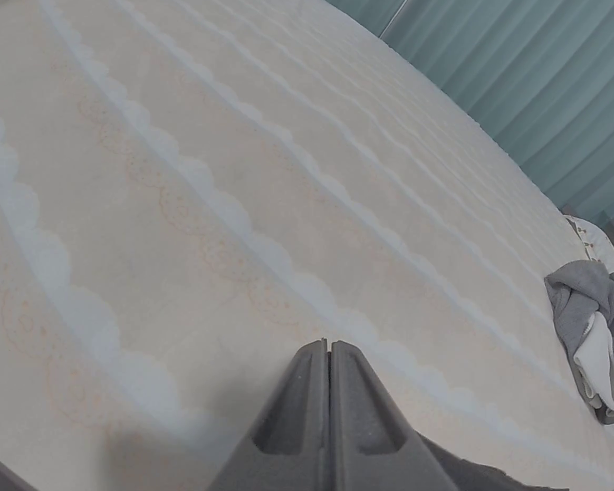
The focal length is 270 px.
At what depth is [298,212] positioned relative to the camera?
0.512 feet

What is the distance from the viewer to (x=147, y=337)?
9.0 centimetres

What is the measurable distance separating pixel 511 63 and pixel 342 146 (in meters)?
1.348

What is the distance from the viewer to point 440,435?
0.119 m

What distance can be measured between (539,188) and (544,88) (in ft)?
1.688

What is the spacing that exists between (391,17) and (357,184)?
142.0cm

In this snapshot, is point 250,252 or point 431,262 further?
point 431,262

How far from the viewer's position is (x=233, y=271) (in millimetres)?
120

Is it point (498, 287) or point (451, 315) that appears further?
point (498, 287)

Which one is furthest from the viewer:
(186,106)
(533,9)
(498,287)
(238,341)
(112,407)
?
(533,9)

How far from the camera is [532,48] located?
789mm

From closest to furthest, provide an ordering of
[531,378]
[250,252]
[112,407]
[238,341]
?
[112,407]
[238,341]
[250,252]
[531,378]

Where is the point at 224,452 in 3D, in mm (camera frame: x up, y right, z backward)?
(-72, -29, -82)

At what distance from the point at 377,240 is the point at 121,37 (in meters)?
0.257

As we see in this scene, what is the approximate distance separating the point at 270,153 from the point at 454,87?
1.377m

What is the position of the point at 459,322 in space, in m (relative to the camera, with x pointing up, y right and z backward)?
(-0.057, 0.105, -0.173)

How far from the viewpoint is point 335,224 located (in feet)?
0.543

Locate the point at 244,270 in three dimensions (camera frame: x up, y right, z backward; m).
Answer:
(-0.011, -0.028, -0.123)

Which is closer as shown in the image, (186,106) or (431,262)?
(186,106)

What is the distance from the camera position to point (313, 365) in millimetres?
85

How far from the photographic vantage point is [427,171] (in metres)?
0.287

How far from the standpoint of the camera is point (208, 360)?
97 millimetres

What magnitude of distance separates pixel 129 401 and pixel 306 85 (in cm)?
29.1
